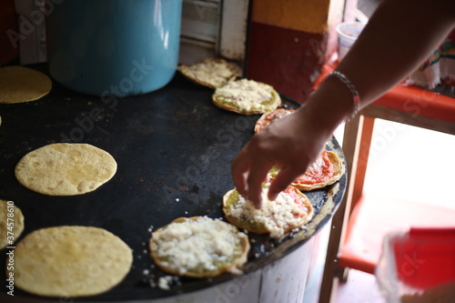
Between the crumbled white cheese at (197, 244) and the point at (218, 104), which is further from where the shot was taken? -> point at (218, 104)
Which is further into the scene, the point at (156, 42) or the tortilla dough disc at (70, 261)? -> point at (156, 42)
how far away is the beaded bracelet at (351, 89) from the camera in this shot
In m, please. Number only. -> 0.944
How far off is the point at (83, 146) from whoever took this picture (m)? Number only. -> 1.187
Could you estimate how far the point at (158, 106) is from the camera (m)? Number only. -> 1.337
